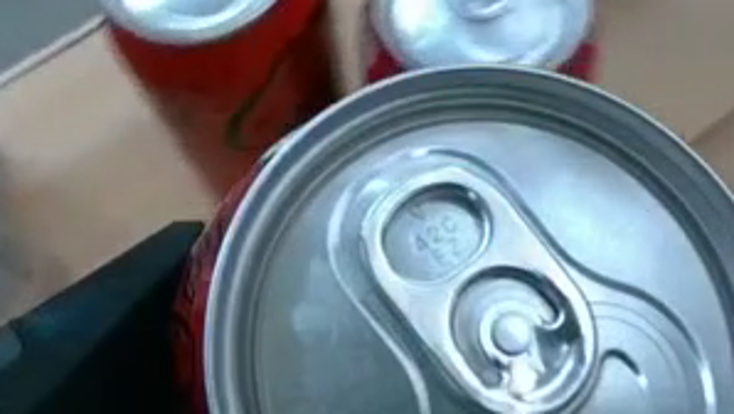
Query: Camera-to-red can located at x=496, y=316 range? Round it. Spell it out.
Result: seven centimetres
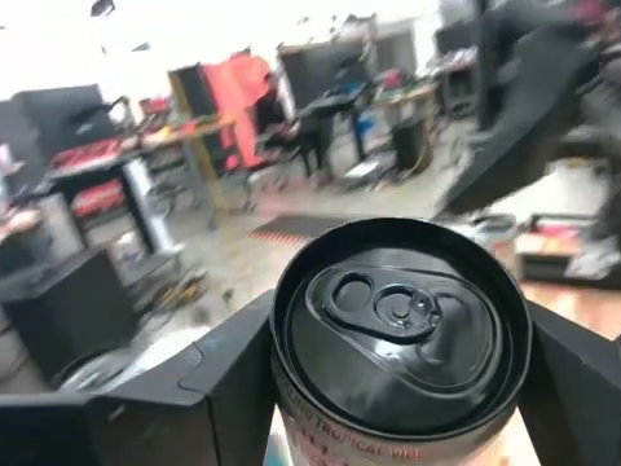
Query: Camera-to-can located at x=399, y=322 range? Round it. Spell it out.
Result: eight centimetres
